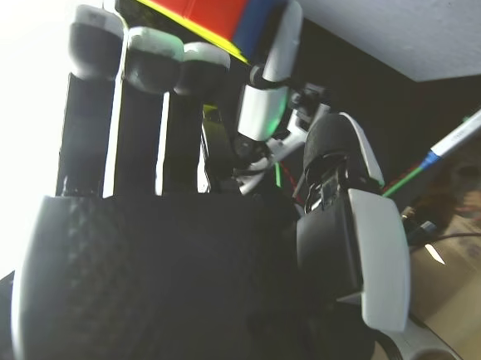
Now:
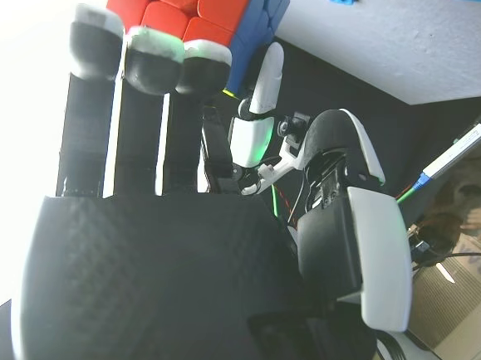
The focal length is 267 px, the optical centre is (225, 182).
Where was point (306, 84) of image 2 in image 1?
[310, 57]
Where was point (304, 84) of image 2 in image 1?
[309, 57]
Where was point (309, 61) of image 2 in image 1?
[315, 33]
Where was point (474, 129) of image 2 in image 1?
out of view
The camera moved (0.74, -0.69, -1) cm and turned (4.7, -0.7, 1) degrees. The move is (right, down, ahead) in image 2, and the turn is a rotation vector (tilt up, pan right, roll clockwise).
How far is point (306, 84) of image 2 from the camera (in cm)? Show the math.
In image 1: (310, 57)
Lens distortion: small
Corrected for the turn = (310, 57) rotated by (-4.7, 0.7, -1) degrees = (309, 81)
Shift in x = 309 - 306 = 3 px, too small to triangulate
Estimated depth: about 71.5 cm
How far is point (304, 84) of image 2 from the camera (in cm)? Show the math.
In image 1: (309, 57)
Lens distortion: small
Corrected for the turn = (309, 57) rotated by (-4.7, 0.7, -1) degrees = (308, 81)
Shift in x = 308 - 304 = 4 px, too small to triangulate
Estimated depth: about 71.5 cm
